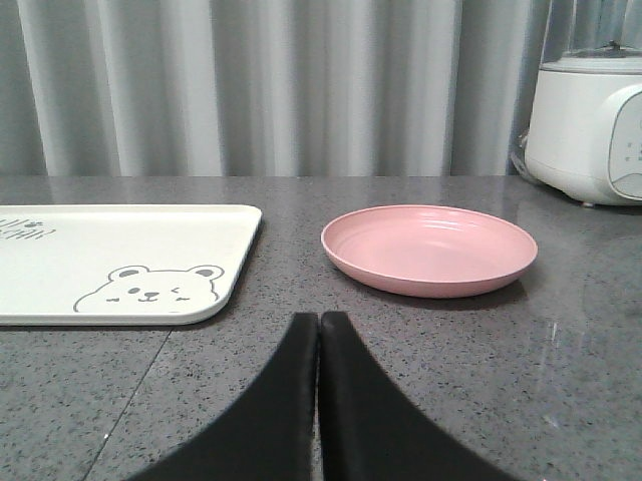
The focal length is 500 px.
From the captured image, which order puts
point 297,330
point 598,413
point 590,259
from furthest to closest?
point 590,259 > point 598,413 > point 297,330

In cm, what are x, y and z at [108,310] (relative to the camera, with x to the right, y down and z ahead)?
(-16.9, 6.7, 39.9)

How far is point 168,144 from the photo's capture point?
0.85 metres

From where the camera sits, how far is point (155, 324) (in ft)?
1.24

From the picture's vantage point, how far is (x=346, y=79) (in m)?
0.79

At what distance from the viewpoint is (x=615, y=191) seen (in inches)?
23.45

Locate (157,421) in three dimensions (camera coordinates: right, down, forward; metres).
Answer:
(-0.093, 0.112, 0.287)

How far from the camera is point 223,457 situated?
2.45 inches

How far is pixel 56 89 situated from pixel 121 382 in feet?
2.15

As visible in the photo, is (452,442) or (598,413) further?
(598,413)

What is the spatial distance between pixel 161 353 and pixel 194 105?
0.54 m

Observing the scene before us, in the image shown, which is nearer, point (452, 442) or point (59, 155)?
point (452, 442)

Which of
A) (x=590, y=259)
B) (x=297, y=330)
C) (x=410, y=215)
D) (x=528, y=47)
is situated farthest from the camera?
(x=528, y=47)

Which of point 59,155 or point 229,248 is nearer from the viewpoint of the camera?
point 229,248

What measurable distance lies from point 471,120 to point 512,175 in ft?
0.37

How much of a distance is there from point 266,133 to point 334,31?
0.635 feet

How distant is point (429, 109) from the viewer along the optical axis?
2.634ft

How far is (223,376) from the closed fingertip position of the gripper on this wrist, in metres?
0.23

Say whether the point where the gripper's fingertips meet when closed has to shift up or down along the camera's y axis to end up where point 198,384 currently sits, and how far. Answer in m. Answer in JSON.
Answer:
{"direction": "down", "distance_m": 0.071}

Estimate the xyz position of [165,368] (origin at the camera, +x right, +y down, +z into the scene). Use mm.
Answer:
(-104, 95, 334)

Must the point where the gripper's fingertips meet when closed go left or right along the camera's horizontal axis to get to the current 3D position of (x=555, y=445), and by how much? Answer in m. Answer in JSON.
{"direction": "right", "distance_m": 0.124}

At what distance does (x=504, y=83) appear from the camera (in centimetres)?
80.4

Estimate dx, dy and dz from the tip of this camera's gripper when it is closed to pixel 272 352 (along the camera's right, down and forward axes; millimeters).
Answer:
(-34, 59, 229)

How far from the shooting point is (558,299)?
417 mm

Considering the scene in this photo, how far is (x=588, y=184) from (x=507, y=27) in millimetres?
304

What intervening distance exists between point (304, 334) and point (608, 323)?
35.9cm

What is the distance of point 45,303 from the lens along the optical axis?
0.41 metres
